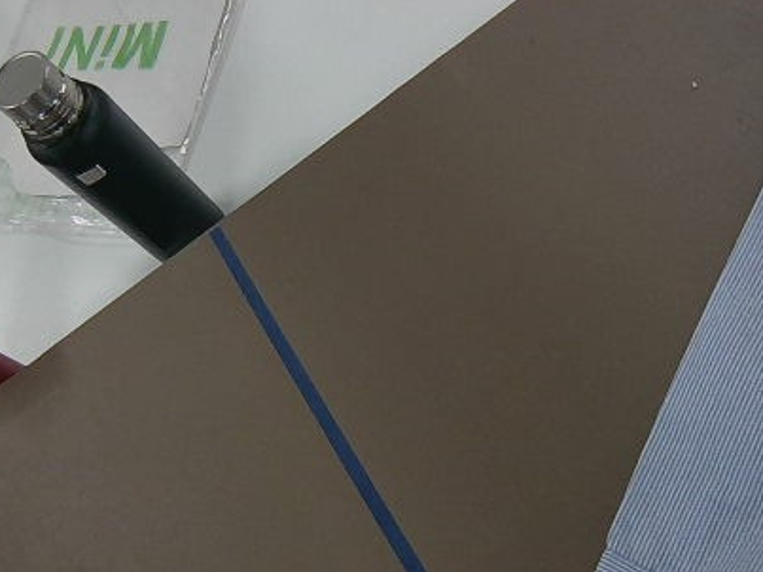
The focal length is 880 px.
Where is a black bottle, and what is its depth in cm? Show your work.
Position in the image: (82, 137)
Edge pixels: (68, 186), (132, 121)
Apparent size = sqrt((132 - 68)^2 + (186 - 121)^2) = 91 px
True size ≈ 6.7 cm
Distance from the camera = focal length * true size / apparent size = 880 * 6.7 / 91 = 64.8 cm
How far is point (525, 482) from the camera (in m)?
0.510
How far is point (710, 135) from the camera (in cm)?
55.4
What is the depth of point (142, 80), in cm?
88.3
